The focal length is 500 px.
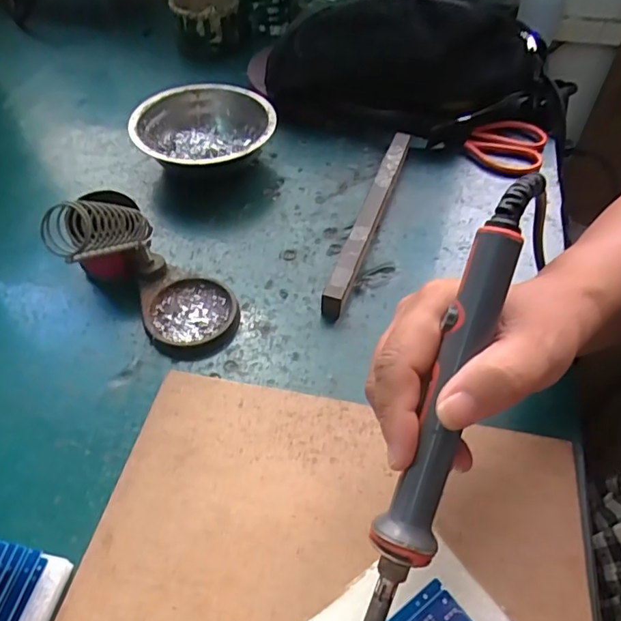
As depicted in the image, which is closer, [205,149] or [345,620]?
[345,620]

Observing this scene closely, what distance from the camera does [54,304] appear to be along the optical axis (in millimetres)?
379

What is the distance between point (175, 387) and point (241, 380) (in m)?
0.043

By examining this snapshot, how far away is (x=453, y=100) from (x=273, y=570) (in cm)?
44.7

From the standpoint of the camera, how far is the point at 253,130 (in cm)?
48.8

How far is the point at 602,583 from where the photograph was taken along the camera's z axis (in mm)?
270

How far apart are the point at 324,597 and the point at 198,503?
0.087 metres

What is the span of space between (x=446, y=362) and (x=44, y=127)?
1.650ft

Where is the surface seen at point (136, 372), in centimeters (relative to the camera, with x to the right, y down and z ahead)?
(-11.8, 4.3, 34.0)

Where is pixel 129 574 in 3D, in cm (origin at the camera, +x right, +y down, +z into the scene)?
(-9.6, 13.9, 25.8)

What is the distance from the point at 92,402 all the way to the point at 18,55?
501 millimetres

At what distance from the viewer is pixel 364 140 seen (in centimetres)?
49.2

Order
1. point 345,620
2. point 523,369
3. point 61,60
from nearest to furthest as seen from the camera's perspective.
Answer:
point 523,369, point 345,620, point 61,60

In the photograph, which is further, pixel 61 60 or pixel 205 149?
pixel 61 60

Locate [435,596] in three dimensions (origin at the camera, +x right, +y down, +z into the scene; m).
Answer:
(0.059, 0.135, 0.228)

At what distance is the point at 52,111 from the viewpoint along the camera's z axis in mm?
544

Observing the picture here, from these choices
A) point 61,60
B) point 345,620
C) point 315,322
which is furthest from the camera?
point 61,60

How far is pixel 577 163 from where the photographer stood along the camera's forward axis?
2.081 ft

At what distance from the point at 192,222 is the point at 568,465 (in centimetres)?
34.2

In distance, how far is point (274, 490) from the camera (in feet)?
0.944

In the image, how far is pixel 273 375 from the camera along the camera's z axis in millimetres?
338

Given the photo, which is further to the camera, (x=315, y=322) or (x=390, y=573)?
(x=315, y=322)

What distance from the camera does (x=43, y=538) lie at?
270 mm
